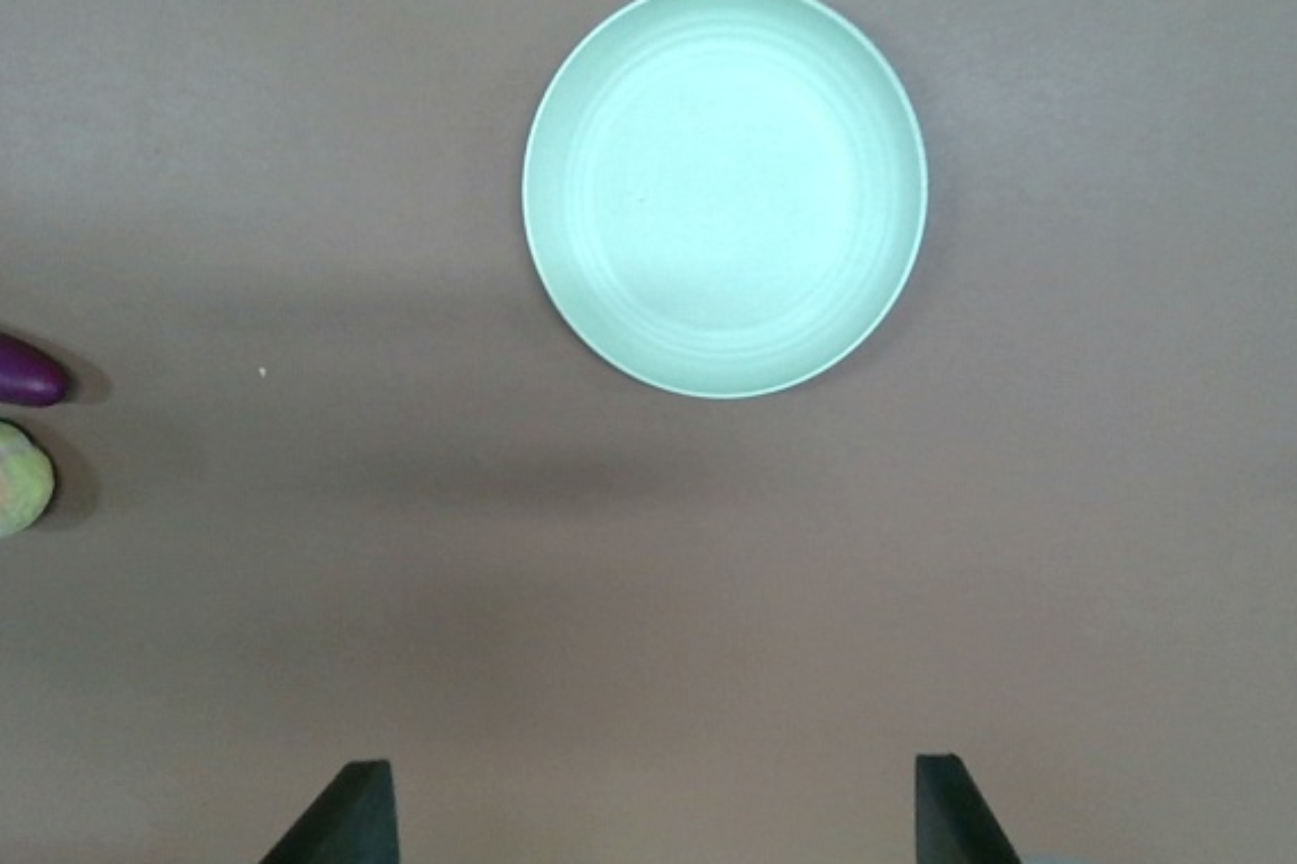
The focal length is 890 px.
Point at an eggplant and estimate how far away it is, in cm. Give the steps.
Location: (19, 368)
Endpoints: (20, 403), (28, 342)
Size in the image = sqrt((28 - 20)**2 + (403 - 342)**2) = 62 px
Real size ~ 3.9 cm
Distance = focal length * real size / size in the image = 890 * 3.9 / 62 = 56.0 cm
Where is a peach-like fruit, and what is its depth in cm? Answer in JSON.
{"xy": [10, 479], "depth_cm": 54.4}
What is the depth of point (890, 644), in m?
0.58
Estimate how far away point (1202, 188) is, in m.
0.49
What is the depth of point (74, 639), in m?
0.62
